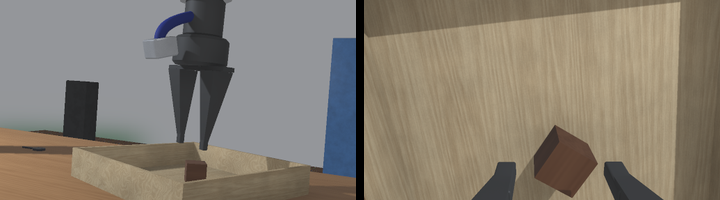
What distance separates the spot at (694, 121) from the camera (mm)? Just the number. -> 178
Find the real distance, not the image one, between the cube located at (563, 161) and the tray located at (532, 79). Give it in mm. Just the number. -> 55
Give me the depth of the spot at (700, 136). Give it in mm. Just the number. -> 181
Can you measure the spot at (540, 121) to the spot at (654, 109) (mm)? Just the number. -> 79
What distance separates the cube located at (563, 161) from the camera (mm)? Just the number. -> 151
